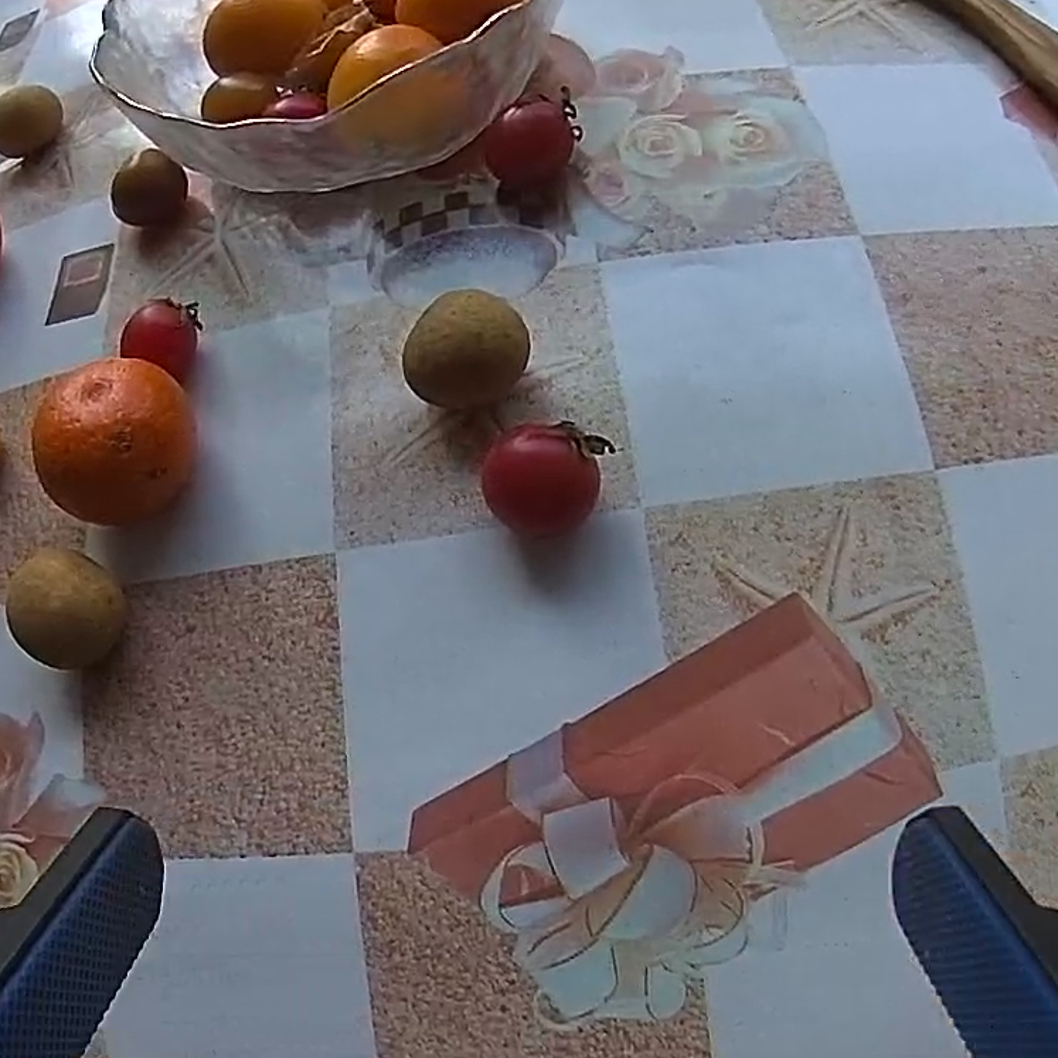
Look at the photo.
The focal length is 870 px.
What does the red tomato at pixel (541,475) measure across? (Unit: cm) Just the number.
2.3
